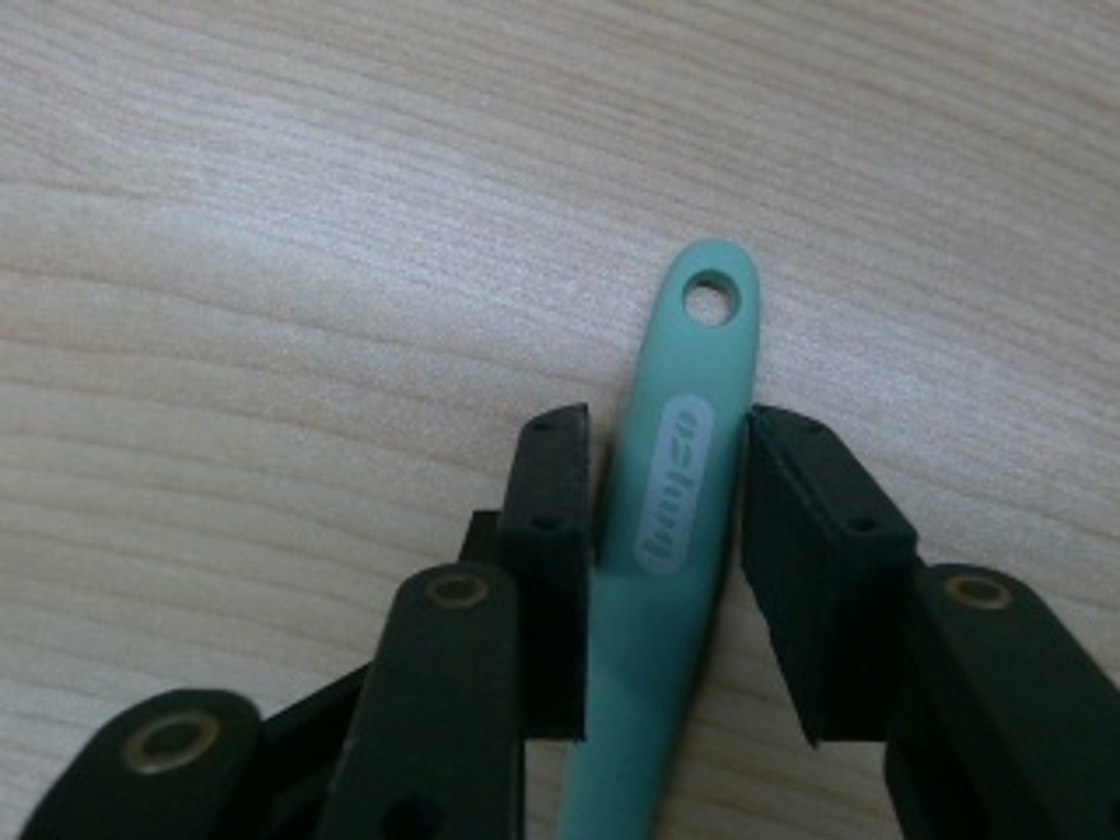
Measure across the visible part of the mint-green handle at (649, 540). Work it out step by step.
Actual span ≈ 1.5 cm
Edges: (604, 533), (722, 553)
Span in pixels = sqrt((722 - 604)^2 + (553 - 533)^2) = 120 px
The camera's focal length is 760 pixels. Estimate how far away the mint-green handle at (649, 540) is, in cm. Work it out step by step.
Distance from the camera = focal length * actual span / span in pixels = 760 * 1.5 / 120 = 9.5 cm
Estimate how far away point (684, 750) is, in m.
0.111
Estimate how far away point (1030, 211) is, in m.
0.111
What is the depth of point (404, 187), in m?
0.113
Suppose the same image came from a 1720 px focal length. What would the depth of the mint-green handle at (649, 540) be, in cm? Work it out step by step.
Distance from the camera = focal length * actual span / span in pixels = 1720 * 1.5 / 120 = 21.5 cm
